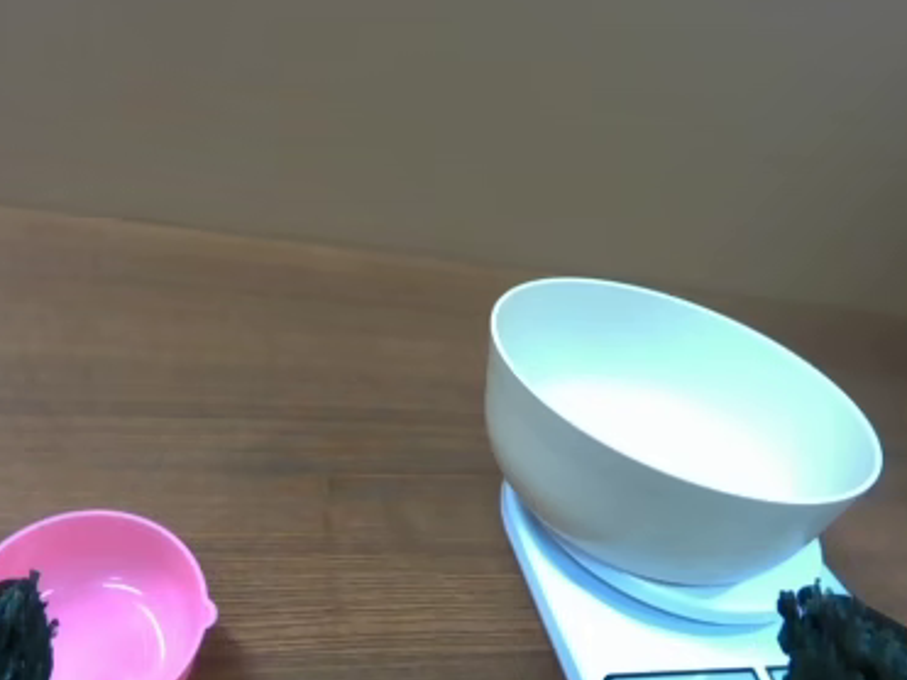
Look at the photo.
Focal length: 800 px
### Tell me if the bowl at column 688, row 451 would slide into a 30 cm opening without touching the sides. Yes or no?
yes

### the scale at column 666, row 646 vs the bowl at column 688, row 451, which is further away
the bowl

